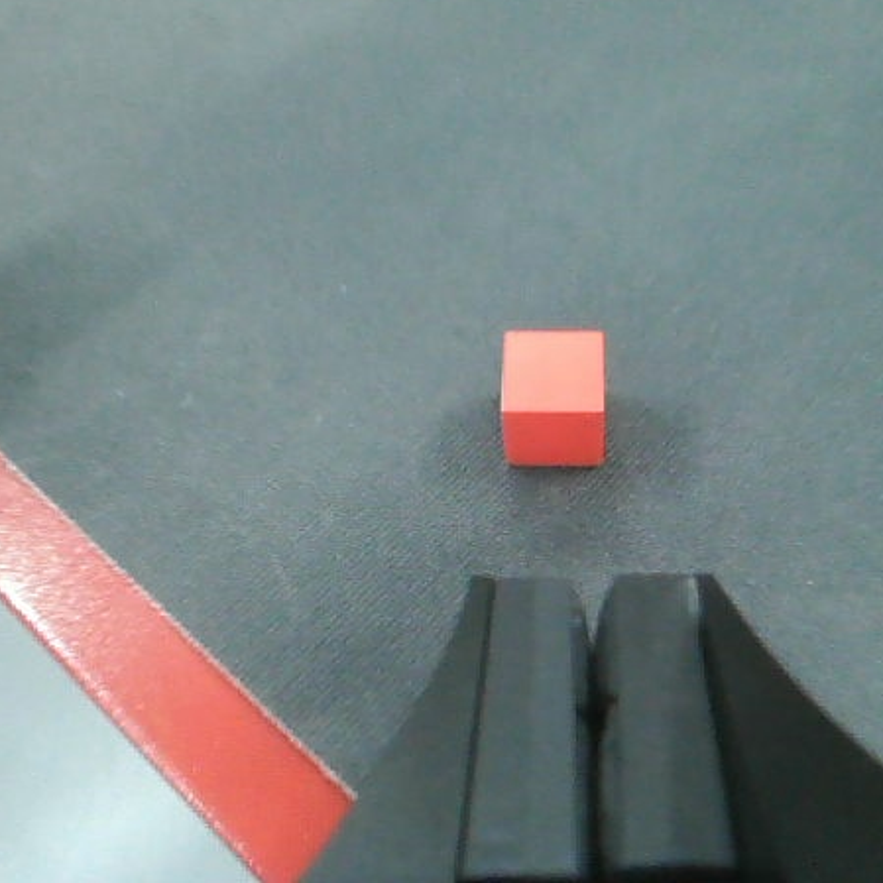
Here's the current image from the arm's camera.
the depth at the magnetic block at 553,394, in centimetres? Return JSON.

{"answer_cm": 32.6}

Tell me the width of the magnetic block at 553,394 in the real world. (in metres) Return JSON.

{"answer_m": 0.035}

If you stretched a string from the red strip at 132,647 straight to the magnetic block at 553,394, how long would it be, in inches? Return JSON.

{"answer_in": 6.1}

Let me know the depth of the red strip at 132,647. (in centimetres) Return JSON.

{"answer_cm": 30.7}

